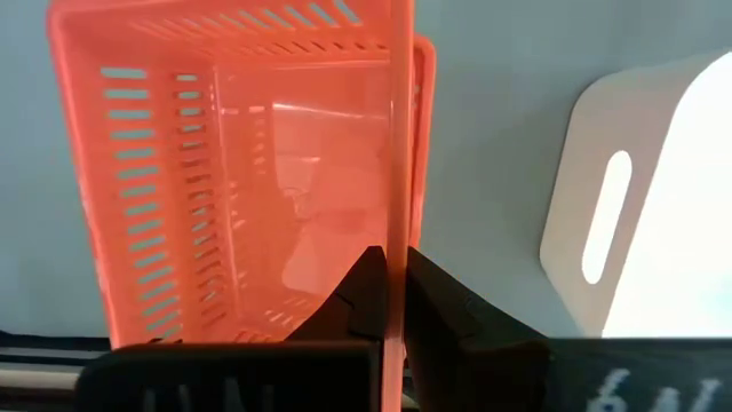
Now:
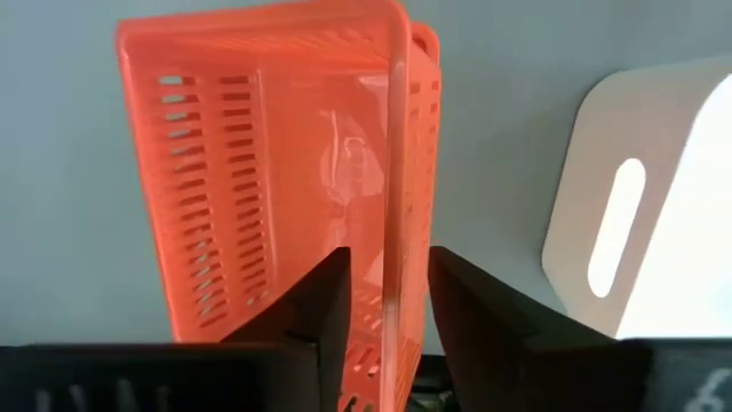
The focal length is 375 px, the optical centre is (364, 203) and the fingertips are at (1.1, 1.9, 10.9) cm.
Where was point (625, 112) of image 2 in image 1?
[614, 110]
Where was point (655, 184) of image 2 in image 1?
[640, 177]
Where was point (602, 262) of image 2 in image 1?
[593, 254]
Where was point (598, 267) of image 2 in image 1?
[590, 258]
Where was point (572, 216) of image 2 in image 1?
[566, 211]
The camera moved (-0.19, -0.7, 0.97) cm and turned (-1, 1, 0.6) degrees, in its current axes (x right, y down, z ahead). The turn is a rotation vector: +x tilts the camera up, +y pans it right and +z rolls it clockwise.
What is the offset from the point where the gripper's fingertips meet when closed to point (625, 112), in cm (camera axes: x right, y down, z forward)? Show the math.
In image 1: (614, 110)
Lens distortion: small
Without the rotation = (614, 110) rotated by (1, -1, -0.6) degrees = (605, 102)
Parallax in x = 605 - 625 = -20 px
Pixels from centre = 605 - 364 = 241 px
Depth = (focal length * move right - pixels from centre * move ahead) / parallax = (375 * (-0.19) - 241 * 0.97) / (-20) = (-71.25 - 233.77) / (-20) = -305.02 / (-20) = 15.3 cm
Right of the camera = (x - centre x) * depth / focal length = (625 - 364) * 15.3 / 375 = 10.6 cm
Down from the camera = (y - centre y) * depth / focal length = (112 - 203) * 15.3 / 375 = -3.7 cm
From the fingertips = (right, down, depth) - fingertips = (10.6, -3.7, 15.3) - (1.1, 1.9, 10.9) = (9.5, -5.6, 4.4) cm
Is that point where the fingertips would close? no
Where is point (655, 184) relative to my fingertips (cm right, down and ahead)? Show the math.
In image 1: (640, 177)
Lens distortion: small
Without the rotation = (640, 177) rotated by (1, -1, -0.6) degrees = (630, 168)
Parallax in x = 630 - 655 = -25 px
Pixels from centre = 630 - 364 = 266 px
Depth = (focal length * move right - pixels from centre * move ahead) / parallax = (375 * (-0.19) - 266 * 0.97) / (-25) = (-71.25 - 258.02) / (-25) = -329.27 / (-25) = 13.2 cm
Right of the camera ~ 10.4 cm
Down from the camera ~ -0.7 cm
From the fingertips = (right, down, depth) - fingertips = (10.4, -0.7, 13.2) - (1.1, 1.9, 10.9) = (9.3, -2.6, 2.3) cm
Is that point where the fingertips would close? no
